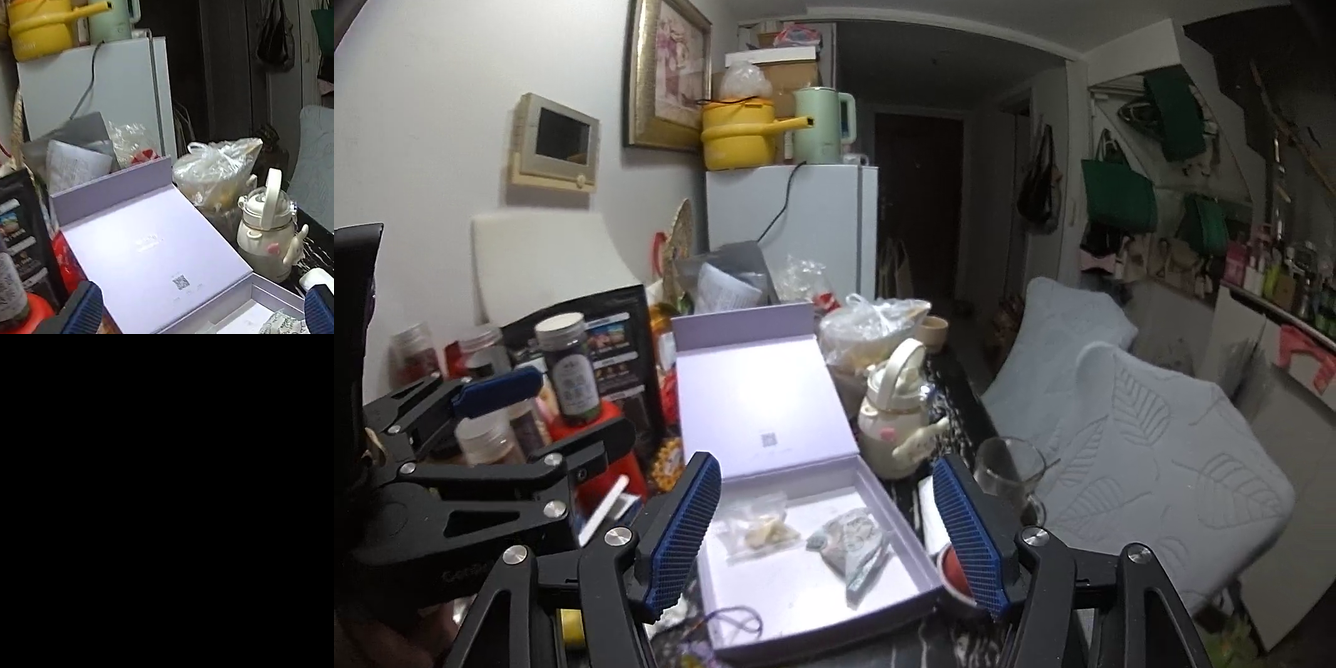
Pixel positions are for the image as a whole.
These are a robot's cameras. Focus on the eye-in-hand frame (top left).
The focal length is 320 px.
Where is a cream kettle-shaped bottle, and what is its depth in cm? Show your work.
Position in the image: (267, 234)
Edge pixels: (237, 243), (296, 216)
Size in pixels = √((296 − 237)² + (243 − 216)²) = 65 px
Physical size ≈ 10.5 cm
Depth = focal length × physical size / size in pixels = 320 × 10.5 / 65 = 51.7 cm
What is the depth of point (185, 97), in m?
3.816
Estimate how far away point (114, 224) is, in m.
0.493
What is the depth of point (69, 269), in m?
0.462
